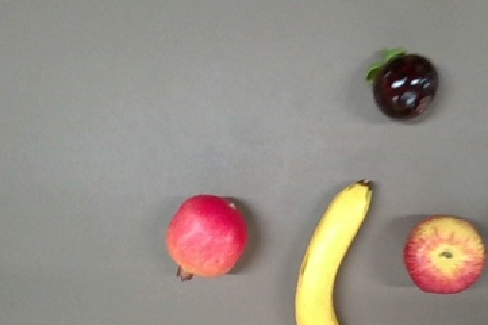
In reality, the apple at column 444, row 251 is 3 in wide.
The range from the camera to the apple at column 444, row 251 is 18 in.
